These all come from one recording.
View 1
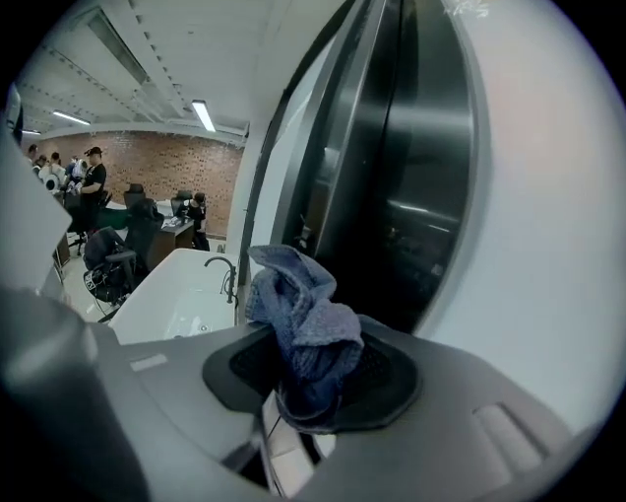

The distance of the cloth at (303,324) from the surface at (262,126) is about 2928 millimetres.
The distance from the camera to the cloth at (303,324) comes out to 85 millimetres.
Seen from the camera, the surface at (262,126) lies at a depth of 1948 millimetres.
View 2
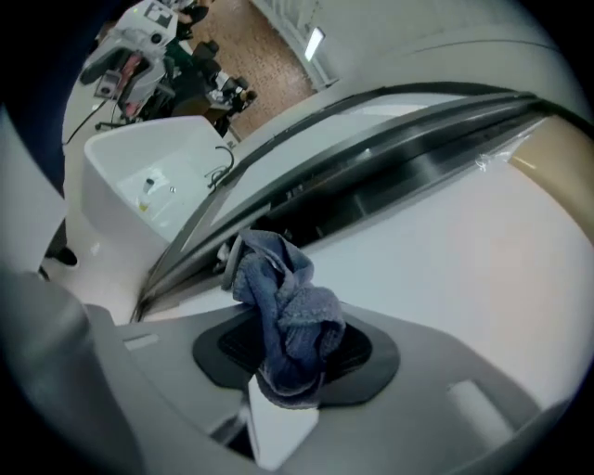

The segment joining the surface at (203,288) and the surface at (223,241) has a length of 138 millimetres.
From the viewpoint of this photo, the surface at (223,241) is 284 millimetres away.
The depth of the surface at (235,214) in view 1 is 2282 millimetres.
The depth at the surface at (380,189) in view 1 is 109 millimetres.
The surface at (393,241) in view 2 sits 152 millimetres from the camera.
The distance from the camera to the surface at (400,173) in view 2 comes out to 190 millimetres.
